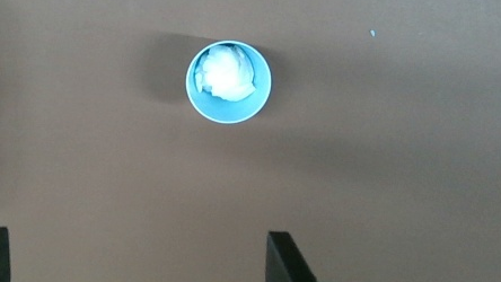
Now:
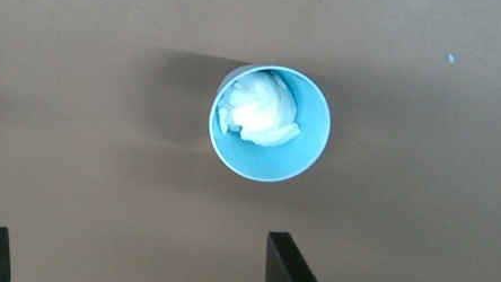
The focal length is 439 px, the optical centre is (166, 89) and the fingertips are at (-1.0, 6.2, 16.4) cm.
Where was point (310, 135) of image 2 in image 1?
[261, 90]
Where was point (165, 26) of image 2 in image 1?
[155, 14]
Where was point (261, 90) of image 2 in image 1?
[226, 60]
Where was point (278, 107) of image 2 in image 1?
[238, 71]
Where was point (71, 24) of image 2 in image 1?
[86, 14]
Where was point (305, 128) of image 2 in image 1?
[258, 86]
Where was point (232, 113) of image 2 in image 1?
[205, 77]
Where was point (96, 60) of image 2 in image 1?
[105, 41]
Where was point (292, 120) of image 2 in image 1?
[250, 81]
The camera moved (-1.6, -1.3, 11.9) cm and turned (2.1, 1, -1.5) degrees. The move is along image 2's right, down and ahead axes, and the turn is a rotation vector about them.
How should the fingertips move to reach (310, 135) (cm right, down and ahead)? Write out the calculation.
Same point in image 1: (261, 90)
Lens distortion: small
With the camera's turn undone = (261, 90) rotated by (-2.1, -1, 1.5) degrees = (253, 108)
Shift in x = 253 - 310 = -57 px
Pixels from centre = 253 - 166 = 87 px
Depth = (focal length * move right - pixels from centre * move ahead) / shift = (439 * (-1.6) - 87 * 11.9) / (-57) = (-702.4 - 1035.3) / (-57) = -1737.7 / (-57) = 30.5 cm
Right of the camera = (x - centre x) * depth / focal length = (310 - 166) * 30.5 / 439 = 10.0 cm
Down from the camera = (y - centre y) * depth / focal length = (135 - 89) * 30.5 / 439 = 3.2 cm
From the fingertips = (right, down, depth) - fingertips = (10.0, 3.2, 30.5) - (-1.0, 6.2, 16.4) = (11.0, -3.0, 14.1) cm
Is that point where the fingertips would close? no
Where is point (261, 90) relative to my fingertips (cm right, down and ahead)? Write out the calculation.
Same point in image 1: (226, 60)
Lens distortion: small
With the camera's turn undone = (226, 60) rotated by (-2.1, -1, 1.5) degrees = (219, 78)
Shift in x = 219 - 261 = -42 px
Pixels from centre = 219 - 166 = 53 px
Depth = (focal length * move right - pixels from centre * move ahead) / shift = (439 * (-1.6) - 53 * 11.9) / (-42) = (-702.4 - 630.7) / (-42) = -1333.1 / (-42) = 31.7 cm
Right of the camera = (x - centre x) * depth / focal length = (261 - 166) * 31.7 / 439 = 6.9 cm
Down from the camera = (y - centre y) * depth / focal length = (90 - 89) * 31.7 / 439 = 0.1 cm
From the fingertips = (right, down, depth) - fingertips = (6.9, 0.1, 31.7) - (-1.0, 6.2, 16.4) = (7.9, -6.1, 15.3) cm
Is that point where the fingertips would close? no
